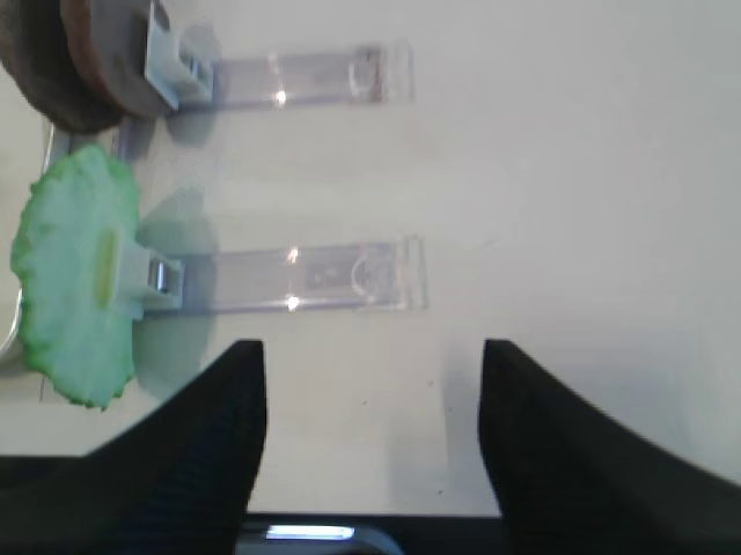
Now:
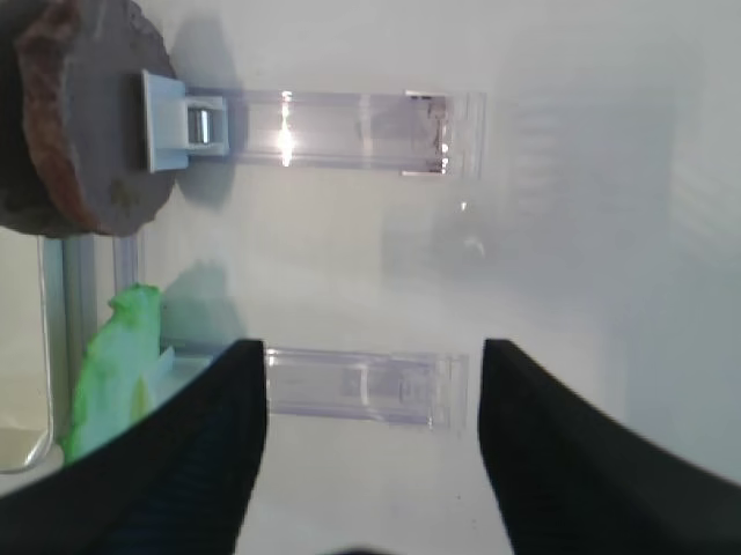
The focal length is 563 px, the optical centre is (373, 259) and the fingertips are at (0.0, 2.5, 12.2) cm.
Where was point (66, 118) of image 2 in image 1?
out of view
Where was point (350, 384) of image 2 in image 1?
[315, 278]
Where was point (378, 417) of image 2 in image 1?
[343, 306]
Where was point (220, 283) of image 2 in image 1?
[198, 204]
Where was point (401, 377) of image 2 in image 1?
[362, 264]
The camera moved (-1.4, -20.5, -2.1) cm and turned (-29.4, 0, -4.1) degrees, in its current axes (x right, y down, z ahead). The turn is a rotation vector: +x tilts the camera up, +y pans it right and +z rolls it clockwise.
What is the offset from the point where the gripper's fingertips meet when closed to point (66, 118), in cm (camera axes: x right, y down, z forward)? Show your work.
In image 1: out of view, so can't triangulate
Depth: about 18.2 cm
Right of the camera = (x - centre x) * depth / focal length = (66 - 373) * 18.2 / 563 = -9.9 cm
Down from the camera = (y - centre y) * depth / focal length = (118 - 259) * 18.2 / 563 = -4.6 cm
From the fingertips = (right, down, depth) - fingertips = (-9.9, -4.6, 18.2) - (0.0, 2.5, 12.2) = (-9.9, -7.1, 6.0) cm
If I closed now, would that point be between the fingertips? no
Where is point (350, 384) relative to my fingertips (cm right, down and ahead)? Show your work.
In image 1: (315, 278)
Lens distortion: small
Corrected for the turn = (315, 278) rotated by (29.4, 0, 4.1) degrees = (318, -39)
Shift in y = -39 - 384 = -423 px
Pixels from centre = -39 - 259 = -298 px
Depth = (focal length * move down - pixels from centre * move ahead) / shift = (563 * (-20.5) - (-298) * (-2.1)) / (-423) = (-11541.5 - 625.8) / (-423) = -12167.3 / (-423) = 28.8 cm
Right of the camera = (x - centre x) * depth / focal length = (350 - 373) * 28.8 / 563 = -1.2 cm
Down from the camera = (y - centre y) * depth / focal length = (384 - 259) * 28.8 / 563 = 6.4 cm
From the fingertips = (right, down, depth) - fingertips = (-1.2, 6.4, 28.8) - (0.0, 2.5, 12.2) = (-1.2, 3.9, 16.6) cm
If I closed now, would that point be between the fingertips? no
